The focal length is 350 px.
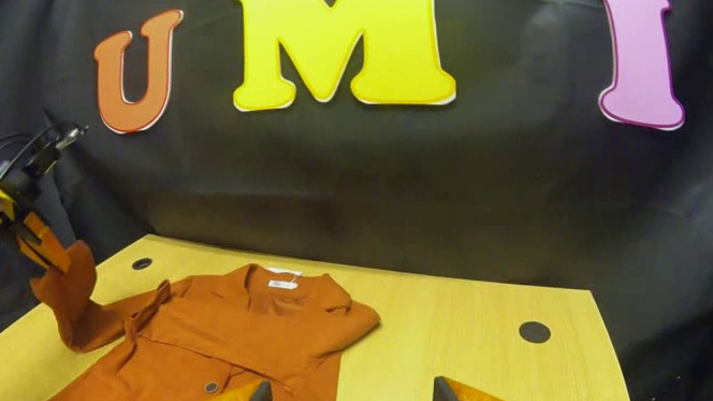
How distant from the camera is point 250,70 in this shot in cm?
53.0

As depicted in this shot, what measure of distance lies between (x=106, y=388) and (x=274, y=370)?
0.868 ft

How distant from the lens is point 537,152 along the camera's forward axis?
18.18 inches

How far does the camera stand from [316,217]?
0.642 m

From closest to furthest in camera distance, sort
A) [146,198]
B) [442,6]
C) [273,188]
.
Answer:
[442,6], [273,188], [146,198]

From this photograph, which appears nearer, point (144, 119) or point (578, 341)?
point (578, 341)

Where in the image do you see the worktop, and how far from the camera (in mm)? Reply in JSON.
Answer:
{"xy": [482, 353], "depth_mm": 436}

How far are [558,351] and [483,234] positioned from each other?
0.255 metres

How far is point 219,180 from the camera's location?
0.648m

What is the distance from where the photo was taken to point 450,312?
53.8 cm

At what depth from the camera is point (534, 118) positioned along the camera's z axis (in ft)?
1.448

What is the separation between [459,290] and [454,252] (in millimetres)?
82

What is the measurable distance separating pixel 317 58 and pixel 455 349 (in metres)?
0.536

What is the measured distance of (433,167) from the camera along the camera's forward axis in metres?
0.521

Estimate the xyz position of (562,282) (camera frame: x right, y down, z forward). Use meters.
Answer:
(0.394, 0.164, 0.562)

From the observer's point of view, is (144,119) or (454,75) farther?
(144,119)

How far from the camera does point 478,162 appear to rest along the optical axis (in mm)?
497

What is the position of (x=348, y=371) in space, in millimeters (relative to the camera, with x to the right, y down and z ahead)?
(-11, 261, 418)
